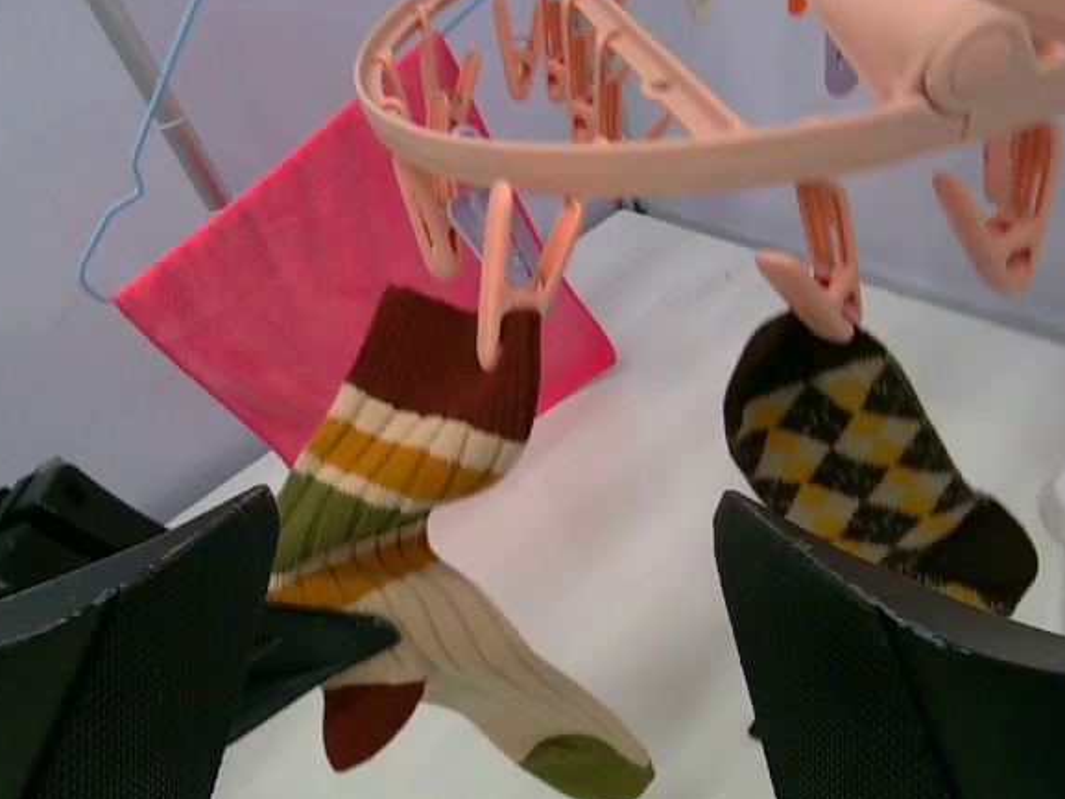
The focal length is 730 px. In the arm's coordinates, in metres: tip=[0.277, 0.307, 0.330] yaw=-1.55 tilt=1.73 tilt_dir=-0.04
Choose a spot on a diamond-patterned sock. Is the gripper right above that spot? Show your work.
Diamond-patterned sock: pixel (833, 441)
Spot straight below the gripper: below the picture
Gap right in the picture ≈ 0.094 m
Gap up in the picture ≈ 0.092 m
Picture right, in the arm's axes = (cos(yaw), sin(yaw)) = (cos(-1.55), sin(-1.55)) = (0.021, -1.000)
Picture up, in the arm's axes = (-sin(yaw), cos(yaw)) = (1.000, 0.021)
Move = gap right * picture right + gap up * picture up = 0.094 * (0.021, -1.000) + 0.092 * (1.000, 0.021) = (0.094, -0.092) m
Target = tip + move = (0.277, 0.307) + (0.094, -0.092) = (0.371, 0.215) m
Distance to move = sqrt(0.094^2 + (-0.092)^2) = 0.132 m
Lined up (within 0.02 m)? 0.132 >= 0.02, so no
